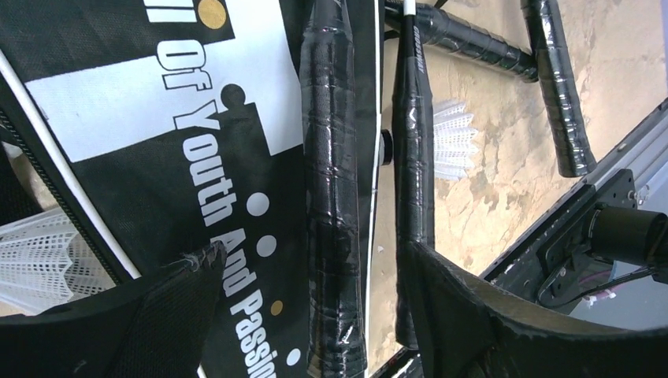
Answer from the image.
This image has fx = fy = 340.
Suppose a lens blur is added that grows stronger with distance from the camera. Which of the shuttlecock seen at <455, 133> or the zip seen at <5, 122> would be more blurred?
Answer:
the shuttlecock
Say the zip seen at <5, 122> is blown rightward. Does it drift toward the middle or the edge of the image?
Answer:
the middle
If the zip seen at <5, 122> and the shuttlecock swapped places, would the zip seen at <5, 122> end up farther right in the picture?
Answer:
yes
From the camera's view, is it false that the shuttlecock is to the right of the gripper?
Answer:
no
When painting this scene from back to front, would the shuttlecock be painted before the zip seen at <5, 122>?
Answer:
yes
